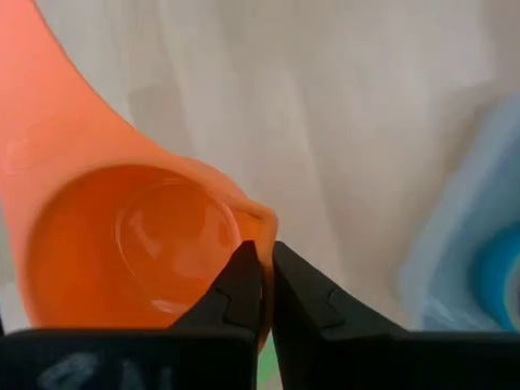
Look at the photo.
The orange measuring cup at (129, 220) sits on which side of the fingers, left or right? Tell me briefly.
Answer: left
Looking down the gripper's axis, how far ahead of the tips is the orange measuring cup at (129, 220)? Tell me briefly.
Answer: Looks like 2.4 centimeters.
